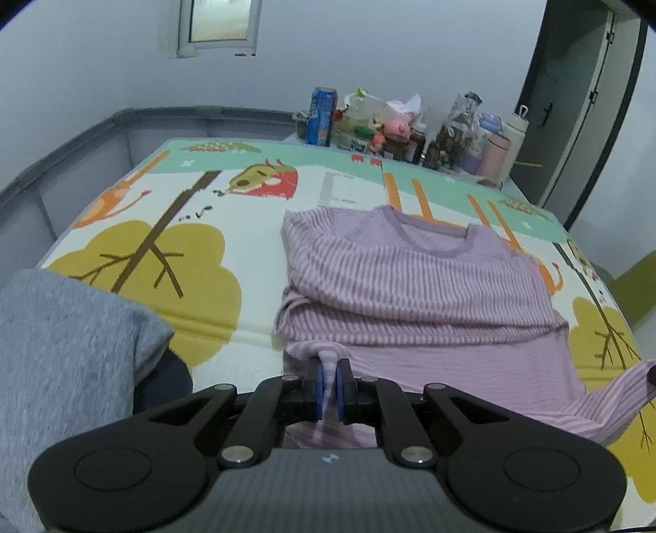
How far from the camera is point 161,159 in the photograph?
0.62 m

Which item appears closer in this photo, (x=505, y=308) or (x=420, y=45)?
(x=505, y=308)

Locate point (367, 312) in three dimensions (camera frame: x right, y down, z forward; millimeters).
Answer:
(40, 28, 328)

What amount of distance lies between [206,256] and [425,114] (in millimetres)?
739

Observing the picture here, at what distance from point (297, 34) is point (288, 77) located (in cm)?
23.1

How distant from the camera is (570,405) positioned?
0.28 m

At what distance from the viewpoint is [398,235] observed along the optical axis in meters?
0.45

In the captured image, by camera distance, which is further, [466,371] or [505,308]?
[505,308]

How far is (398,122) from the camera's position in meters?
0.74

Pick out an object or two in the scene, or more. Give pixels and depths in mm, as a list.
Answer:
- tabletop (230, 229): 428 mm
- shirt (410, 287): 374 mm

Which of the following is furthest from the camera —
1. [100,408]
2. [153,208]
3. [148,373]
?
[153,208]

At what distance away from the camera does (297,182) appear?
0.58m

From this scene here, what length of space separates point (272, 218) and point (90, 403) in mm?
378

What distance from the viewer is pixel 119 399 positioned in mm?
139

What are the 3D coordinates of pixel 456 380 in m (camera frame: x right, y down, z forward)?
(0.136, 0.101, 0.298)

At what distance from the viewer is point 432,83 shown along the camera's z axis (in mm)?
1141

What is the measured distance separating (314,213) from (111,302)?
33.7cm

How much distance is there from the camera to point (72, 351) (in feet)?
0.45
